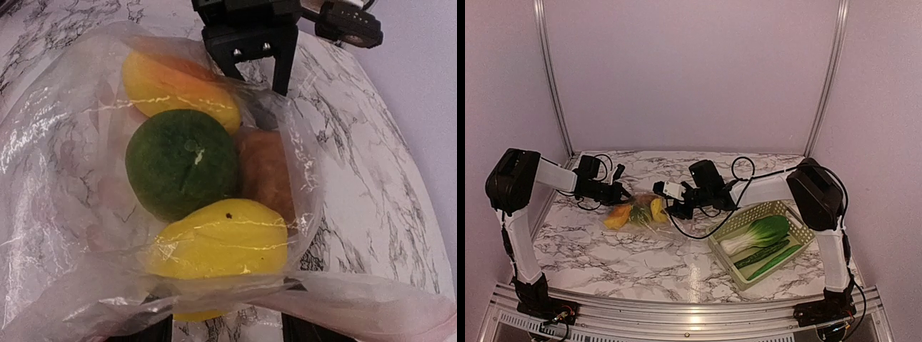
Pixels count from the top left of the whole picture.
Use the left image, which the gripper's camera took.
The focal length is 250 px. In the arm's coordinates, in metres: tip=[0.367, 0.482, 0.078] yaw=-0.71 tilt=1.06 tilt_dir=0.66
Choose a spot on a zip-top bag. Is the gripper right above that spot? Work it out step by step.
Zip-top bag: pixel (65, 164)
Spot straight below the gripper: (225, 293)
Error right in the picture: about -0.104 m
Error up in the picture: about 0.084 m
Picture right, in the arm's axes = (cos(yaw), sin(yaw)) = (cos(-0.71), sin(-0.71)) = (0.758, -0.652)
Picture up, in the arm's axes = (-sin(yaw), cos(yaw)) = (0.652, 0.758)
Move = error right * picture right + error up * picture up = -0.104 * (0.758, -0.652) + 0.084 * (0.652, 0.758) = (-0.024, 0.131) m
Target = tip + move = (0.367, 0.482) + (-0.024, 0.131) = (0.343, 0.613) m
Length of the move = sqrt((-0.024)^2 + 0.131^2) = 0.133 m
Lined up (within 0.02 m)? 0.133 >= 0.02, so no
